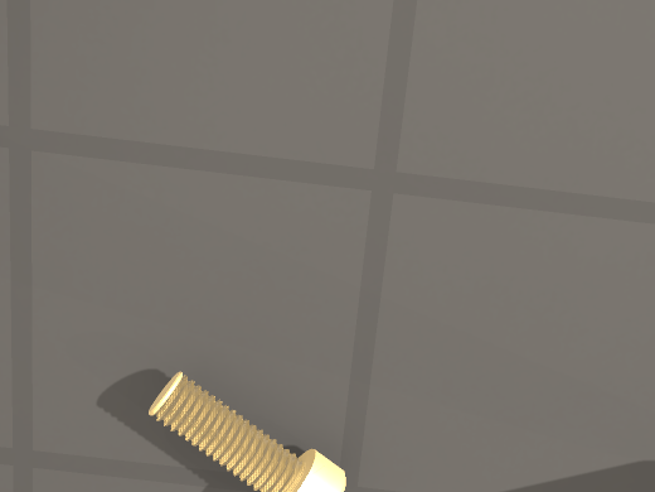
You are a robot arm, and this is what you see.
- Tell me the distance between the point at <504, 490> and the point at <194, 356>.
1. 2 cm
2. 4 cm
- 2.
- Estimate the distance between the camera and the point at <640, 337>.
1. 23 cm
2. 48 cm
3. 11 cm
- 3.
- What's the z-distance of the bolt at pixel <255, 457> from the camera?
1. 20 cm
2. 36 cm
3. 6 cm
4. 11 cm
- 4.
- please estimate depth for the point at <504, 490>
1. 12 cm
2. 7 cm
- 1.
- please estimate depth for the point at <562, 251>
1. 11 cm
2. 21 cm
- 1.
